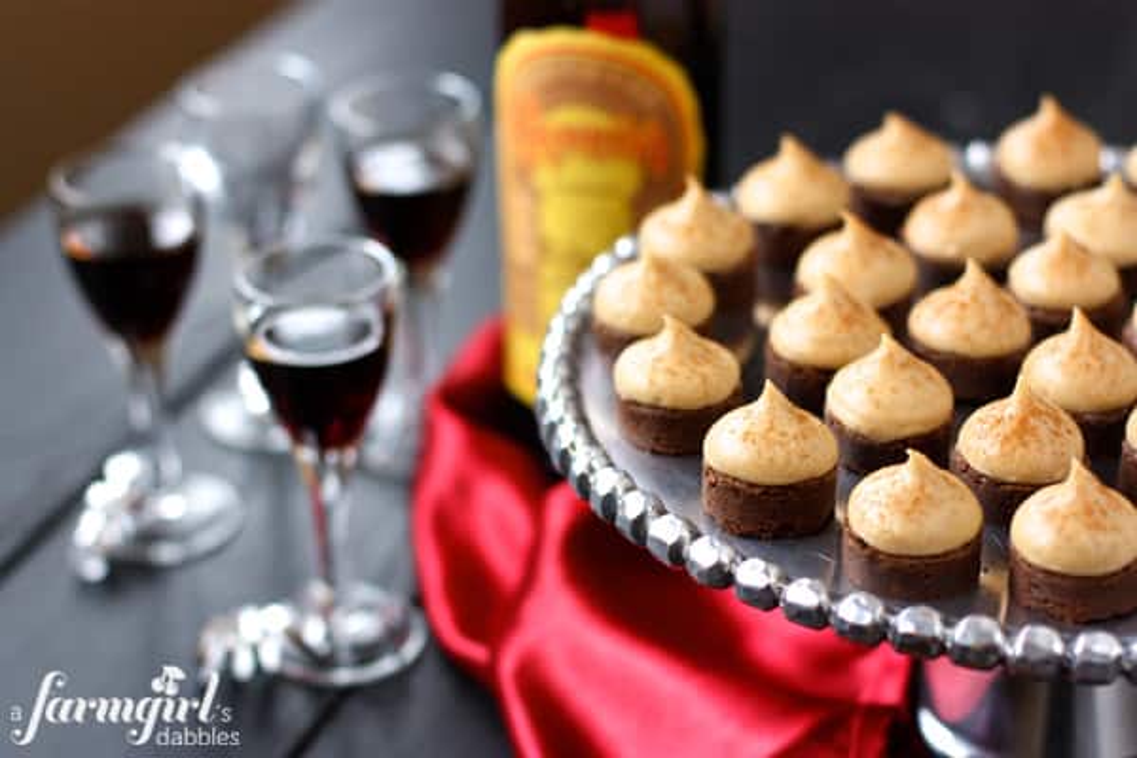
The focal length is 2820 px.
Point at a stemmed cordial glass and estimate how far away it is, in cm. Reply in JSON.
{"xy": [326, 427], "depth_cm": 73.9}
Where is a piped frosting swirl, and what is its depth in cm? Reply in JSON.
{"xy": [770, 442], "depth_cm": 66.0}
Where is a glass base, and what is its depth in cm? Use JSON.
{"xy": [342, 637], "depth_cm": 76.7}
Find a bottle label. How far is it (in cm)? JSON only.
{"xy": [578, 163], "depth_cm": 81.2}
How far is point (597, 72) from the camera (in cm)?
79.6
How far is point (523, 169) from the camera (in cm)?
82.1
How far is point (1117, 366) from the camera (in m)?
0.689
